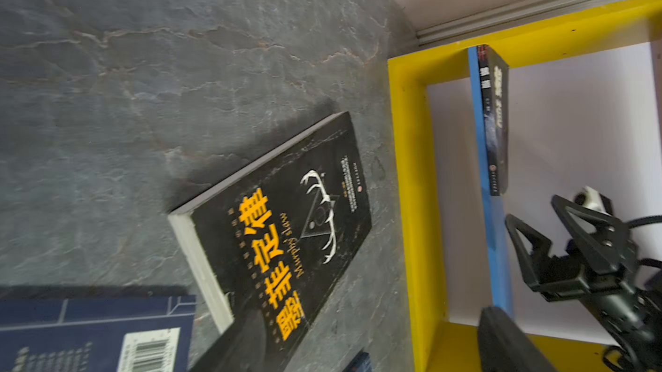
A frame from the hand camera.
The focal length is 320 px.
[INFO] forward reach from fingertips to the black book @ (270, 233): 0.13 meters
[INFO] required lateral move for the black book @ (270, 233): left
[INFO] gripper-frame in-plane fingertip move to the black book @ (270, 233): 0.07 meters to the left, then 0.08 meters down
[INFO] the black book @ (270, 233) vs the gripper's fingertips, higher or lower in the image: higher
